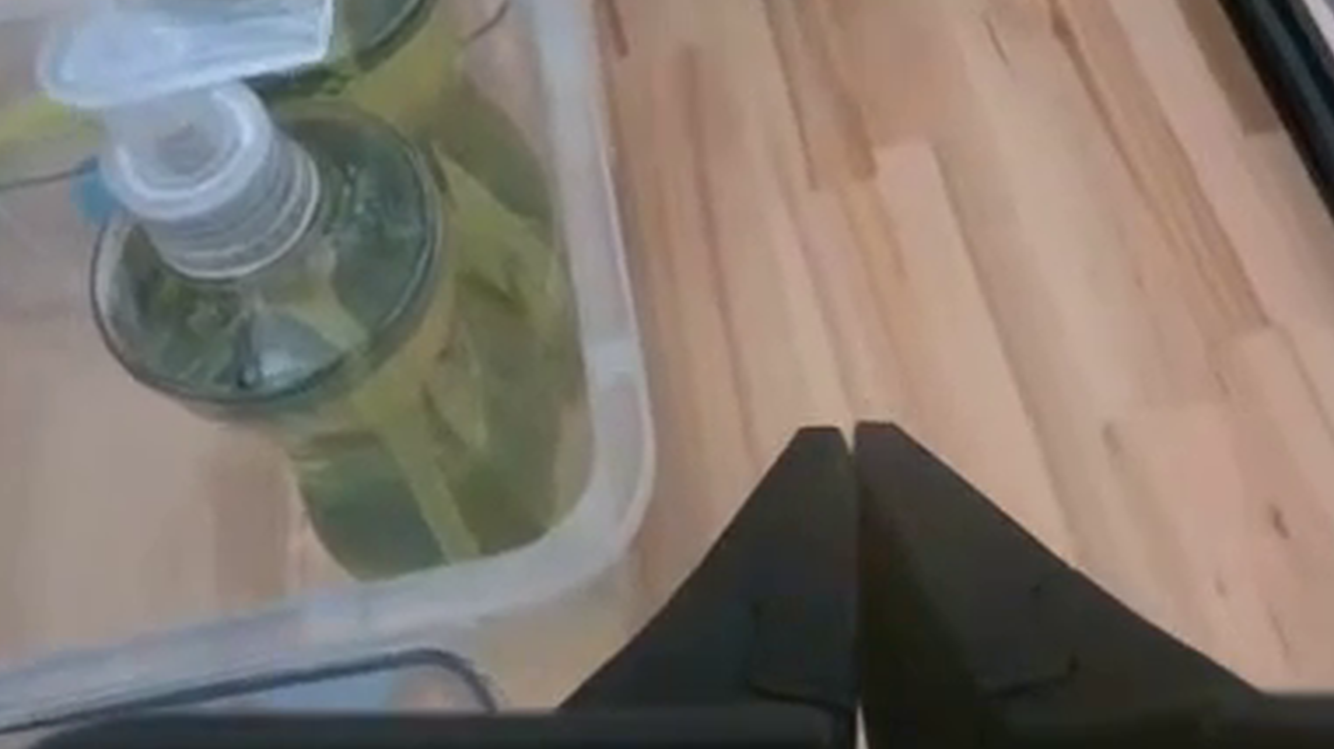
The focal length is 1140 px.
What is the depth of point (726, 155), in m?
0.439
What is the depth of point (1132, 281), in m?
0.403
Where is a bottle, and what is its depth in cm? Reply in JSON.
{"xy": [295, 306], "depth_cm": 18.9}
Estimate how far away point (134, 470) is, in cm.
39.1
